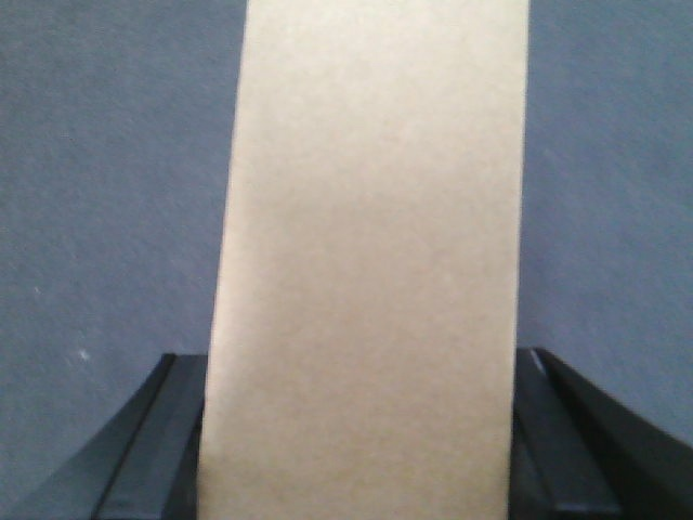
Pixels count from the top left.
Give the 3D distance separating the tan cardboard box seen at (x=369, y=260) and the surface at (x=446, y=128). Answer in millimetres. Number only.
=> 26
I'd like the distance from the camera to the surface at (x=643, y=313). Answer in millimetres. Number only.
=> 311
Can you tell how far the surface at (x=553, y=332) is from the camera (millimetres)? Number only.
=> 307
Depth to the tan cardboard box seen at (x=369, y=260), please. Answer in millimetres. Number only.
=> 90
